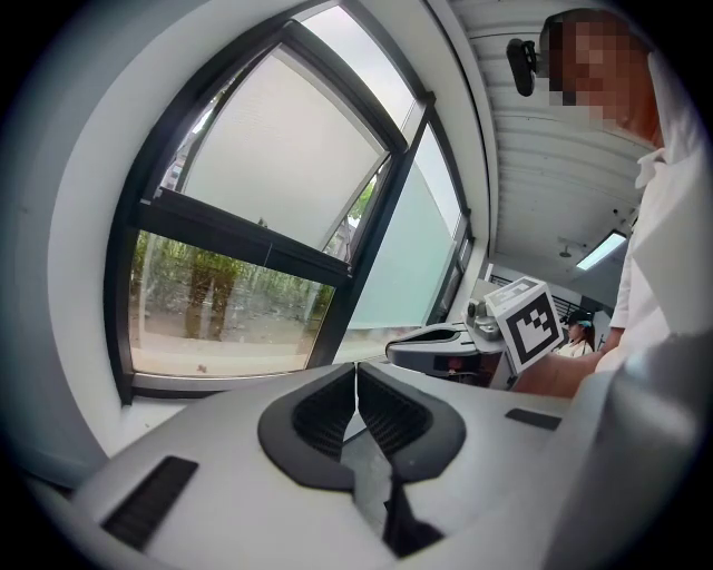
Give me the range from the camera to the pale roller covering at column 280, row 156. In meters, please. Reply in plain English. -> In this image, the depth of the pale roller covering at column 280, row 156 is roughly 0.625 m.
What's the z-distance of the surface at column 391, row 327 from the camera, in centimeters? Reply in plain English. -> In this image, the depth of the surface at column 391, row 327 is roughly 170.5 cm.
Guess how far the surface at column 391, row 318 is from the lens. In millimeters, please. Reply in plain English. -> The surface at column 391, row 318 is at a depth of 1529 mm.
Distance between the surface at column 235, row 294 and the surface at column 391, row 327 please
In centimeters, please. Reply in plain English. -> The distance of the surface at column 235, row 294 from the surface at column 391, row 327 is about 144.3 cm.
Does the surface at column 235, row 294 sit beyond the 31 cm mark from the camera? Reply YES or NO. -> YES
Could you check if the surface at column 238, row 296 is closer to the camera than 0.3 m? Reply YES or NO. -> NO
